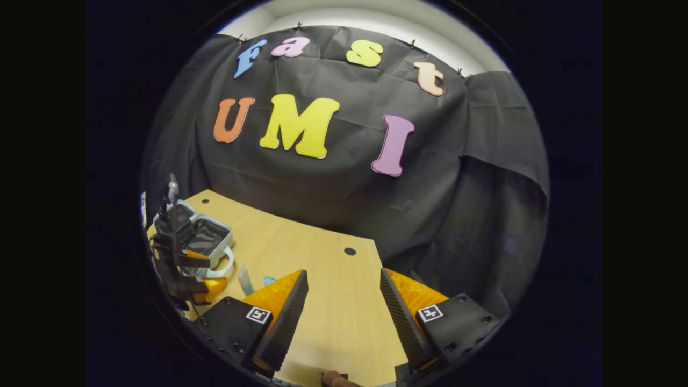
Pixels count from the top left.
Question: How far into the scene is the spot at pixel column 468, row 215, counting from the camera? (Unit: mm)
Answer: around 813 mm

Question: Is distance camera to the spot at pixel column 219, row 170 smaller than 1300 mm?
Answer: yes

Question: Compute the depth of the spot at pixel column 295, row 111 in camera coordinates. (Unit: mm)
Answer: around 679 mm

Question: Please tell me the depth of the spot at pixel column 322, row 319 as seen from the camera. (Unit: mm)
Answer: around 399 mm

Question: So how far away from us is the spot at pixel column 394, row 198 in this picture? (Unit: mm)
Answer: around 872 mm

